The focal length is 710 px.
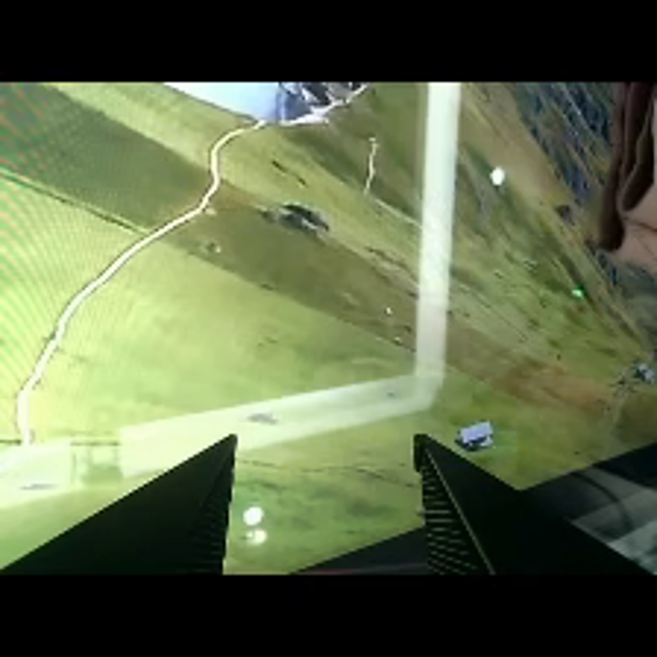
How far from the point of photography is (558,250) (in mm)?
394

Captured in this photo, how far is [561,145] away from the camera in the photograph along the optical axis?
1.243 ft

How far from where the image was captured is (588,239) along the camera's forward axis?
407mm

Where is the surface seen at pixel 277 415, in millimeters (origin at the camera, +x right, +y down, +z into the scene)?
(-13, 32, 305)

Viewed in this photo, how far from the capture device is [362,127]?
30.4 cm

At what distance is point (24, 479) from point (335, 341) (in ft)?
0.459

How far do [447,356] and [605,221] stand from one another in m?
0.142

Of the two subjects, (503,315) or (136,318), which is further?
(503,315)

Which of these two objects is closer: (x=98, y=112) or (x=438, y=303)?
(x=98, y=112)

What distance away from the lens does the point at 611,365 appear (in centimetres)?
44.4

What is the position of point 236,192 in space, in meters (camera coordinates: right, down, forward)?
(-0.028, -0.058, 0.276)

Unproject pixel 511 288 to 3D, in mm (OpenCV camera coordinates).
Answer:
(110, -28, 378)

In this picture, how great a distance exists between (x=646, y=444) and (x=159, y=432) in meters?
0.360

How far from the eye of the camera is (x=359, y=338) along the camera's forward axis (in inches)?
12.74

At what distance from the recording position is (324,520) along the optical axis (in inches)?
13.02

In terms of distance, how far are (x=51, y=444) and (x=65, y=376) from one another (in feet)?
0.082

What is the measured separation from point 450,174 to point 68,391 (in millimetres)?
201

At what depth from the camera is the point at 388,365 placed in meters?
0.336

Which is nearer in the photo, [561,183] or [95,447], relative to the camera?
[95,447]

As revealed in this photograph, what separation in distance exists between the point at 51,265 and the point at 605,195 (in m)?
0.316

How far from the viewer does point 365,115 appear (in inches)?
11.96
